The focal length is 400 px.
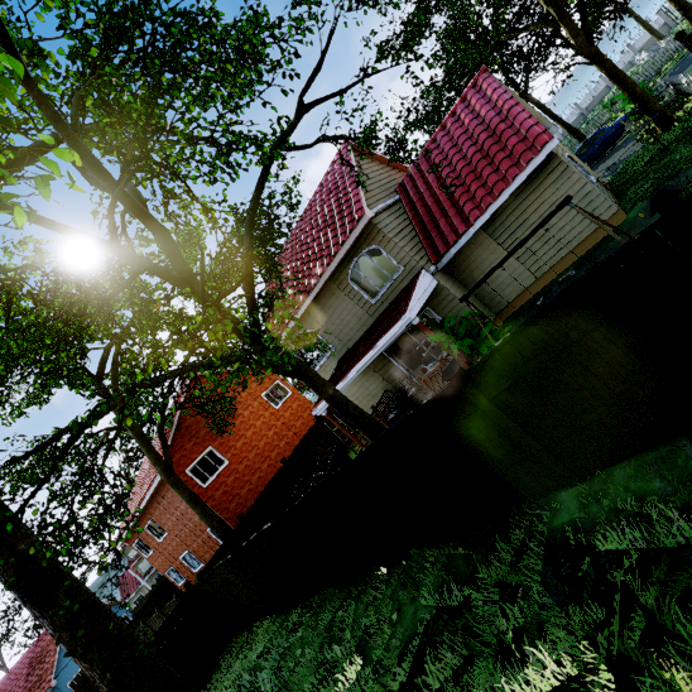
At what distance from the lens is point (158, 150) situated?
6.52 meters

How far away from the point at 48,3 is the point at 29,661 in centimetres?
4379

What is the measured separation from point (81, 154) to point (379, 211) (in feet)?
32.9

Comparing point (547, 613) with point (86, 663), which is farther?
point (86, 663)

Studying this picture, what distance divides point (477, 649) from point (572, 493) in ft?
7.91

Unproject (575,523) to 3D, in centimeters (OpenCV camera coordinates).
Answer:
(302, 234, 531)

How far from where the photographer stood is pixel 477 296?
15.0 m

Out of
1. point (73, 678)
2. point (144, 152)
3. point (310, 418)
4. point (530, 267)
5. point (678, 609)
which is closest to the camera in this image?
point (678, 609)

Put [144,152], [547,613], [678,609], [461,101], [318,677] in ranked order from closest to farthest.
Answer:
[678,609] → [547,613] → [144,152] → [318,677] → [461,101]

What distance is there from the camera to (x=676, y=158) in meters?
12.1

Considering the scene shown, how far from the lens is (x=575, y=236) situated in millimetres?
12749

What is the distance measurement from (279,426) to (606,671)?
2382cm

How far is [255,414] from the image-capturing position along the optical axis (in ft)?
85.7

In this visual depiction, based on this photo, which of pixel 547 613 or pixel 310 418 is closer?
pixel 547 613

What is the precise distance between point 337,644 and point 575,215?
43.4 ft

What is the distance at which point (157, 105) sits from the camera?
645 centimetres

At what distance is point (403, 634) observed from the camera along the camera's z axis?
6.78 meters

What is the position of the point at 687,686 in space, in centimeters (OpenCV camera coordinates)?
(278, 277, 328)

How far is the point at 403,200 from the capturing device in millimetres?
16628

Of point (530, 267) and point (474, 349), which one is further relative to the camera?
point (530, 267)

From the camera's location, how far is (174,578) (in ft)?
97.6

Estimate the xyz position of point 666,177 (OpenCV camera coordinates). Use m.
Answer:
(9.33, -4.93, 11.55)

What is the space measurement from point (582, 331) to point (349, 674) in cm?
696
